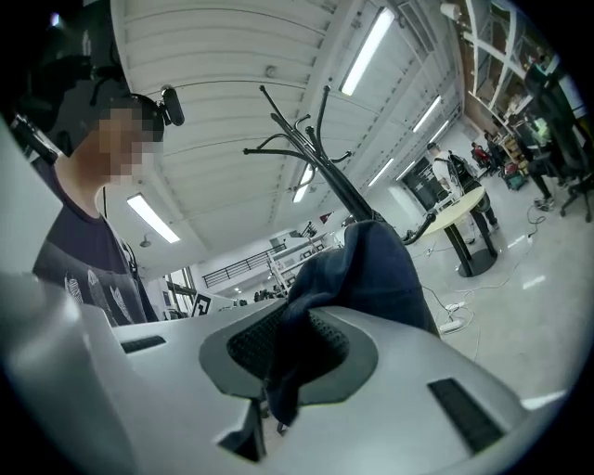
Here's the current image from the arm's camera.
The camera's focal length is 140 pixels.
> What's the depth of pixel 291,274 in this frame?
3.38 m
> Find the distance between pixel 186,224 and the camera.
2.07 m
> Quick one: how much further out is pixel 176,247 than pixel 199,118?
1.55 m
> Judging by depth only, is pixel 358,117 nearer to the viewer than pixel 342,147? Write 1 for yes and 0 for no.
1
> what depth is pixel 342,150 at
2.74 m
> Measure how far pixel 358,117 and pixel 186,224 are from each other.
3.66 m
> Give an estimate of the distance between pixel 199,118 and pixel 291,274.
3.36 m
